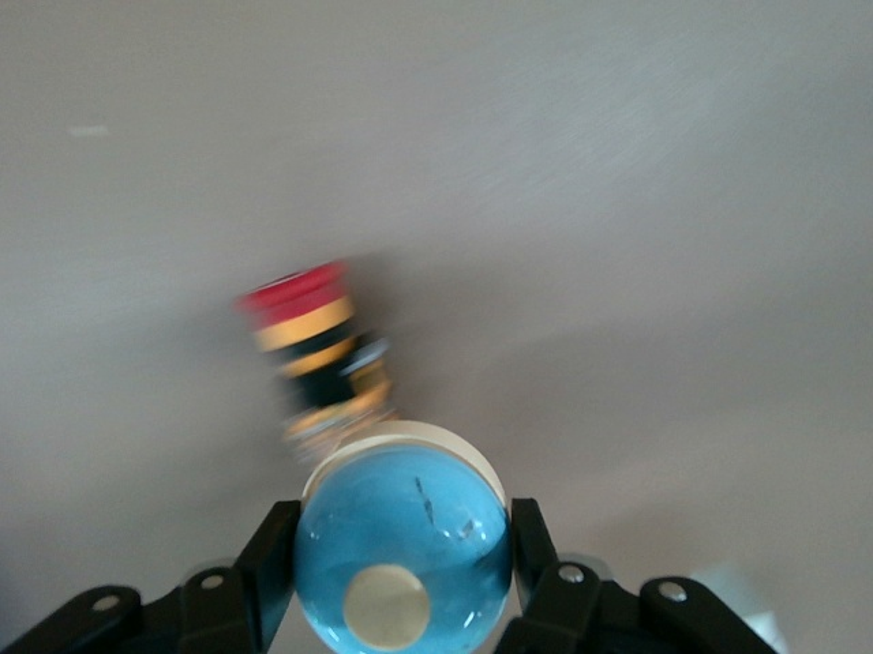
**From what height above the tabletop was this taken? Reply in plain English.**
It's 9.0 inches up.

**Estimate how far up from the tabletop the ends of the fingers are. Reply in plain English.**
I'd estimate 3.2 inches.

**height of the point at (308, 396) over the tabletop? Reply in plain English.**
Its height is 1.0 inches.

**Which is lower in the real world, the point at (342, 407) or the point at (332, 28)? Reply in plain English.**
The point at (332, 28) is lower.

